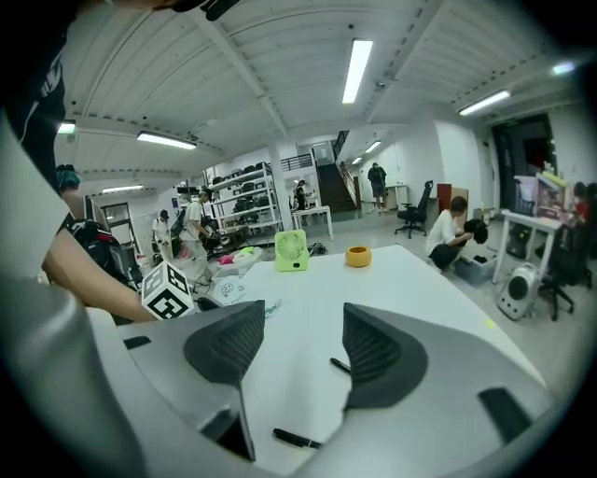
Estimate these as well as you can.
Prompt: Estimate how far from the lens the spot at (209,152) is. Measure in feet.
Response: 9.5

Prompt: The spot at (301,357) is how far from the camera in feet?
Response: 0.7

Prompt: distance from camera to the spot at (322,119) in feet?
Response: 9.0

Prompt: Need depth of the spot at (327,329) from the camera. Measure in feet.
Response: 0.9

